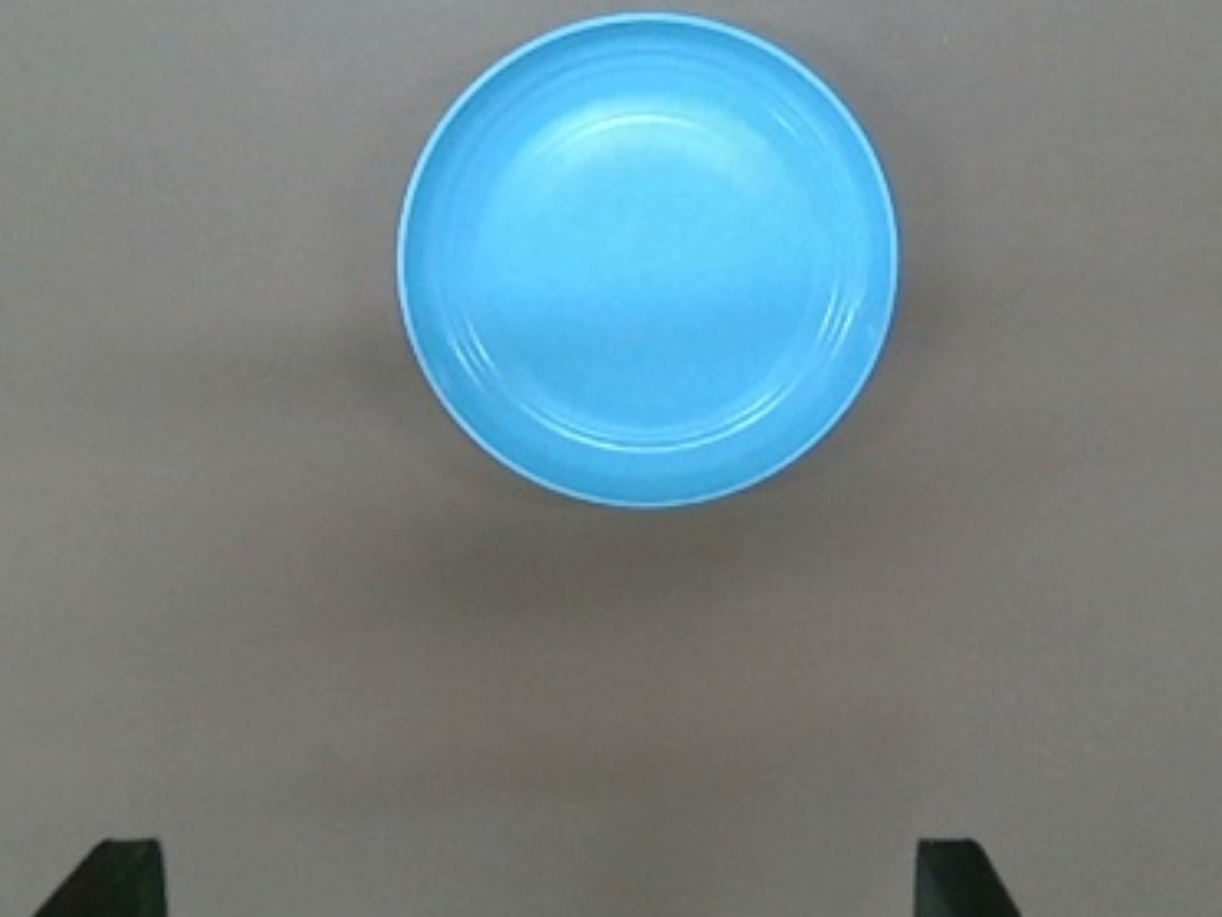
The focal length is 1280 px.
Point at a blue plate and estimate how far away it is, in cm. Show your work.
Location: (648, 258)
Endpoints: (399, 259), (895, 259)
Span in the image = 895 - 399 = 496 px
True span ~ 19.6 cm
Distance from the camera = focal length * true span / span in the image = 1280 * 19.6 / 496 = 50.6 cm
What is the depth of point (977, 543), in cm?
56.1
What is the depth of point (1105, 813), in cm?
59.6
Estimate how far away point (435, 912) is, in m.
0.601
